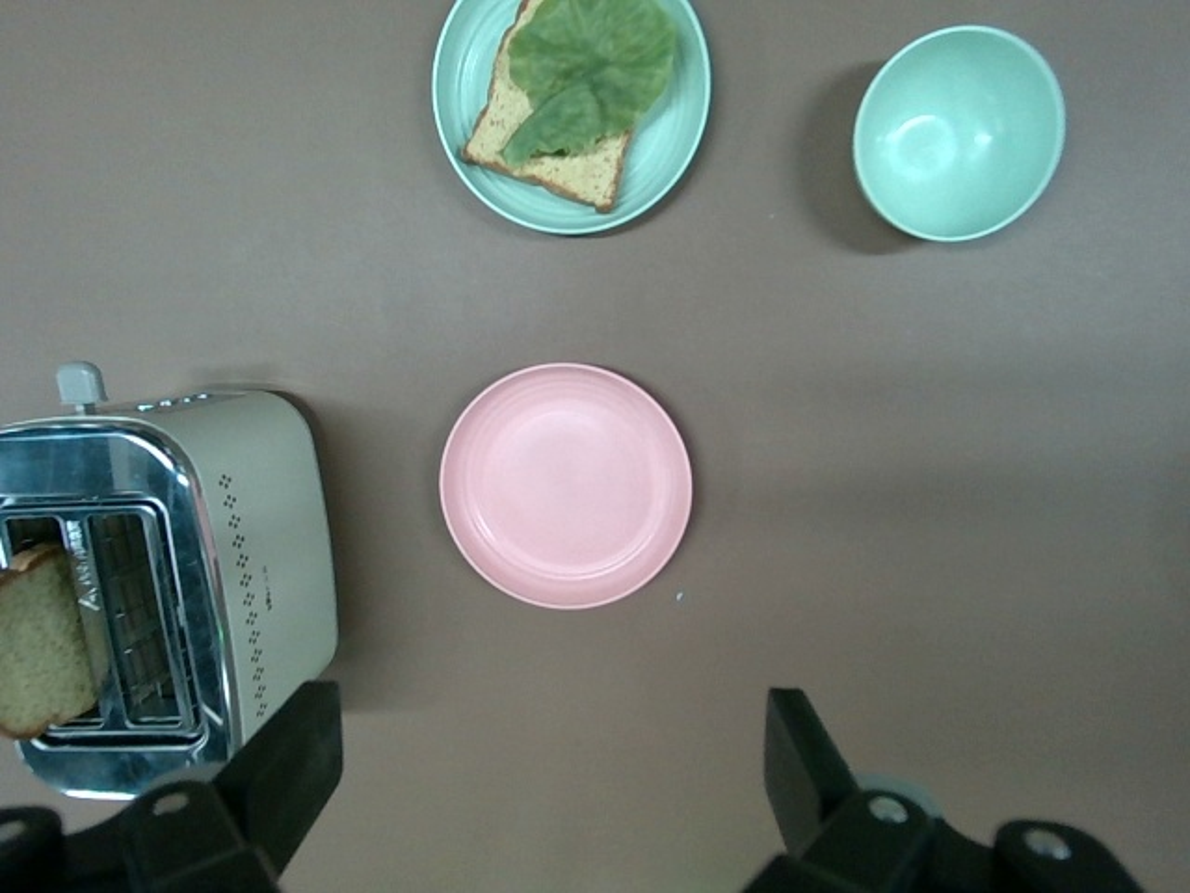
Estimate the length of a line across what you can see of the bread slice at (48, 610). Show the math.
Actual size ≈ 11.1 cm
Edge pixels: (48, 544), (48, 726)
Size in the image = 726 − 544 = 182 px
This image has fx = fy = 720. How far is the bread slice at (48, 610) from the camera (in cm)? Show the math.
Distance = focal length × actual size ÷ size in the image = 720 × 11.1 ÷ 182 = 43.9 cm
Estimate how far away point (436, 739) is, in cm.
63.6
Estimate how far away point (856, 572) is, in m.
0.589
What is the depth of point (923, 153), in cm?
52.1
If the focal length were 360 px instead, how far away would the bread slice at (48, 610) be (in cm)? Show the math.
Distance = focal length × actual size ÷ size in the image = 360 × 11.1 ÷ 182 = 22.0 cm
